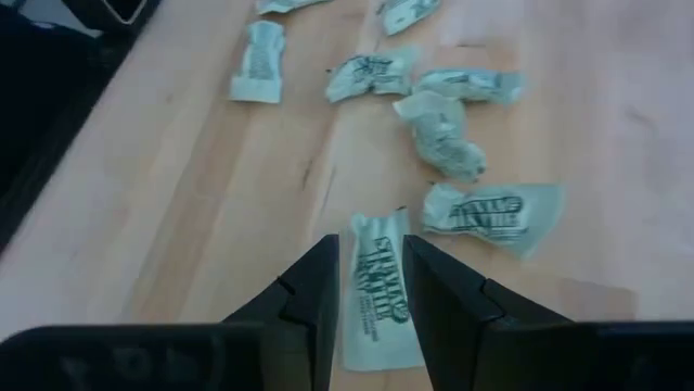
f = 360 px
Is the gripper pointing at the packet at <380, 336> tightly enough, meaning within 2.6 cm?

no

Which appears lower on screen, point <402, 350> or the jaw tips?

In the picture, point <402, 350> appears lower than the jaw tips.

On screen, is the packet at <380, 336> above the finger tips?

No.

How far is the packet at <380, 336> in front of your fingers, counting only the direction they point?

Still 0.9 cm.

